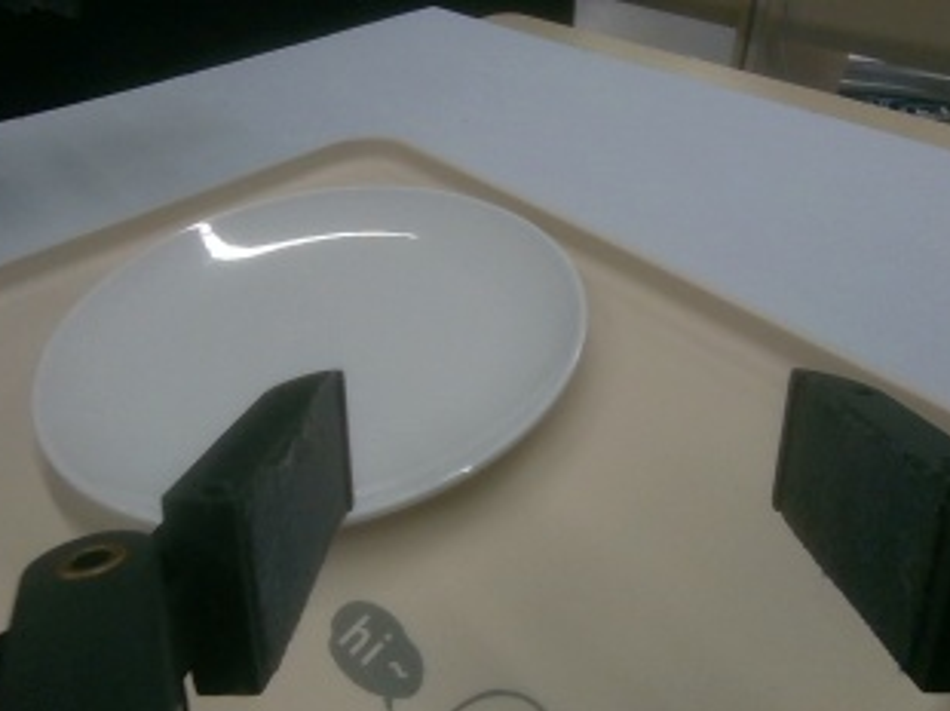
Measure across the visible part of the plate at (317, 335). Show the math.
Real size ~ 21.2 cm
Edge pixels: (40, 360), (579, 352)
Size in pixels = sqrt((579 - 40)**2 + (360 - 352)**2) = 539 px
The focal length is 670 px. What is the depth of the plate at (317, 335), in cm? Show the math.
Distance = focal length * real size / size in pixels = 670 * 21.2 / 539 = 26.4 cm
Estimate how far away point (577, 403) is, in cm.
24.7
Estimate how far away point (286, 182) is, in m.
0.371
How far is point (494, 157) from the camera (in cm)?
39.3
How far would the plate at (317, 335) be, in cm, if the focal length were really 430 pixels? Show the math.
Distance = focal length * real size / size in pixels = 430 * 21.2 / 539 = 16.9 cm
